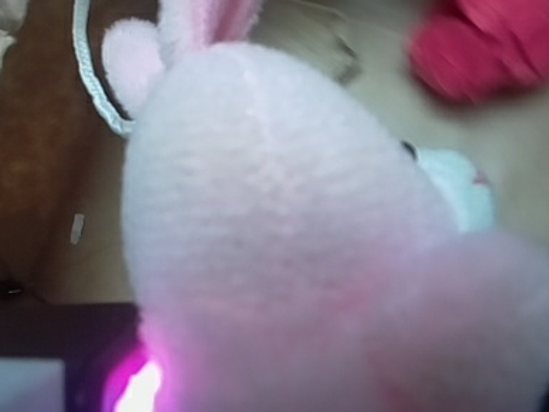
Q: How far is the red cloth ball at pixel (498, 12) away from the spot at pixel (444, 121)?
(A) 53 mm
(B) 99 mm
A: A
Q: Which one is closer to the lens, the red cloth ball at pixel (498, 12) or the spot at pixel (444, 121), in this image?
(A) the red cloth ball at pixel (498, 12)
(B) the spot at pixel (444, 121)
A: A
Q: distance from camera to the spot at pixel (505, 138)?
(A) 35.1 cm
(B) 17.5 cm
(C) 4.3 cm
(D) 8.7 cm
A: B
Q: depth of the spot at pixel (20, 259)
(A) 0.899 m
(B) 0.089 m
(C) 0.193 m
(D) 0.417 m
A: C
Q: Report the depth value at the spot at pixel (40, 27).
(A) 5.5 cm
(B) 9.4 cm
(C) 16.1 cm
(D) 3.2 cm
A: C
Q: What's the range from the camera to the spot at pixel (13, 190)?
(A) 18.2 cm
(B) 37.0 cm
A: A
